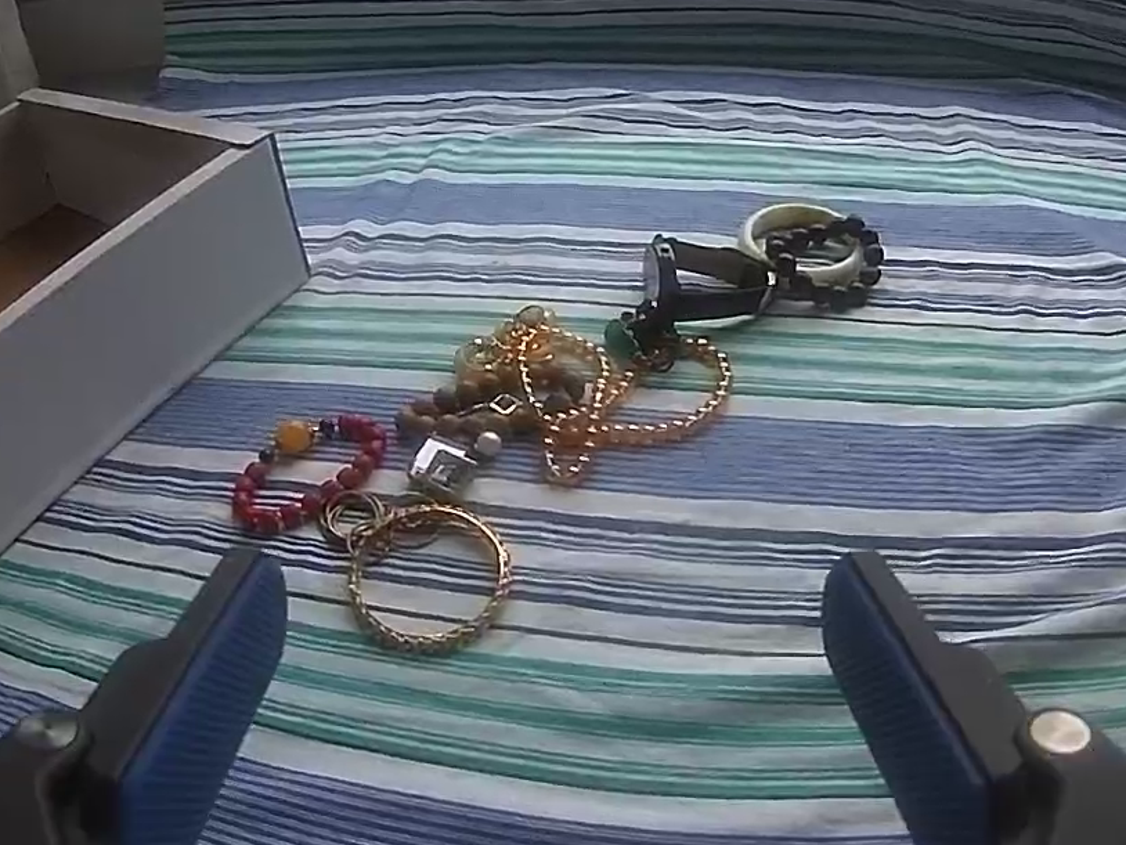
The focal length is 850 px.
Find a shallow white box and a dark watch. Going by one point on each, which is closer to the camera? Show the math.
Shallow white box: pixel (97, 288), depth ≈ 37.5 cm
Dark watch: pixel (743, 282), depth ≈ 45.6 cm
Depths: 37.5 < 45.6
Closer: shallow white box
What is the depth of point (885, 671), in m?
0.093
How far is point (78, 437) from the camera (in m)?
0.386
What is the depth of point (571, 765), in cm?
27.0
